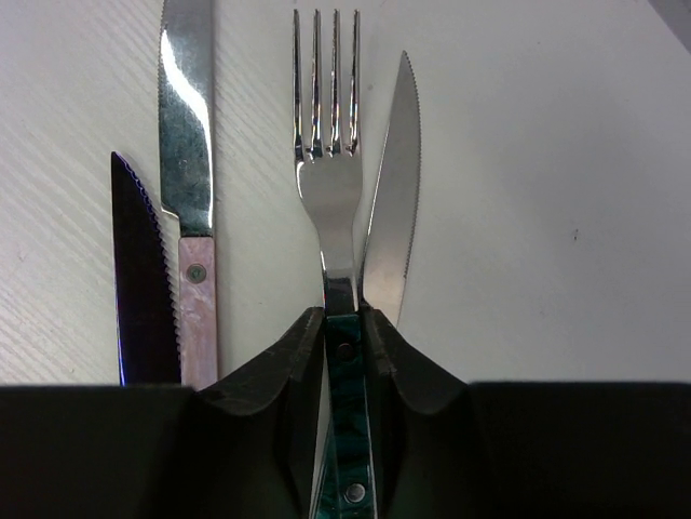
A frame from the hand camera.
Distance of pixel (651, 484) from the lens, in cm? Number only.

2.9

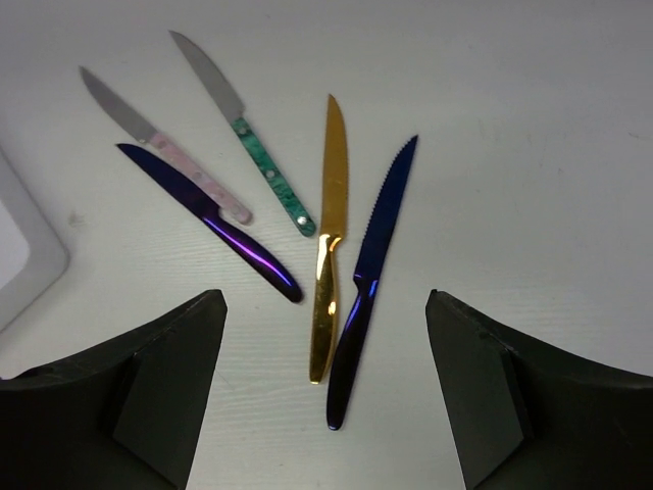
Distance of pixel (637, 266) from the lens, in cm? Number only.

25.3

